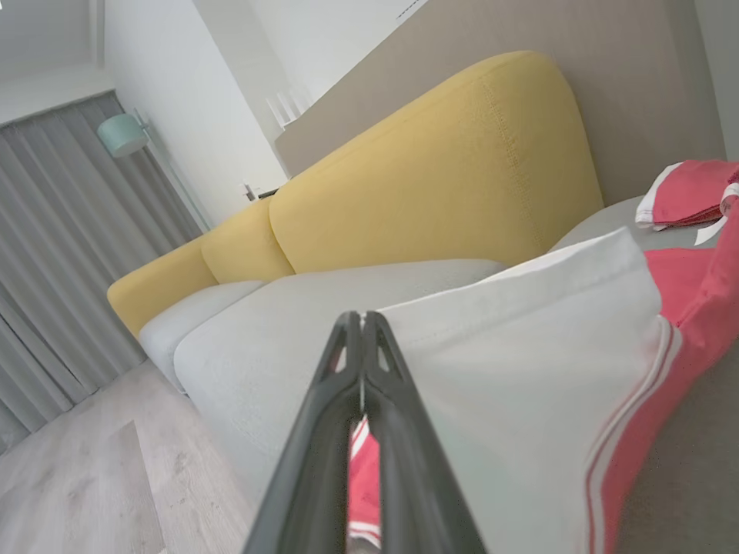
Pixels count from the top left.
The spot at column 92, row 232 is how far from the camera (metres)?
Approximately 2.89 m
What distance separates the spot at column 270, row 418 from the camera (metres)?
Approximately 0.53 m
What's the range from the camera to the spot at column 142, row 245 (metres)?
Approximately 3.09 m
What distance is the spot at column 12, row 185 from the camera at (metres)?
Approximately 2.62 m
Depth of the spot at column 255, row 196 from the viewer (metres)?
Approximately 2.19 m
1.8 m — is the spot at column 396, row 78 closer than that to the camera? Return a boolean.
True
In this picture, how far from the camera is the spot at column 164, row 274 (metres)?
Approximately 2.39 m
What is the distance between the spot at column 164, row 274 and the spot at column 270, row 418, measured point to point (metres)?
Approximately 2.21 m
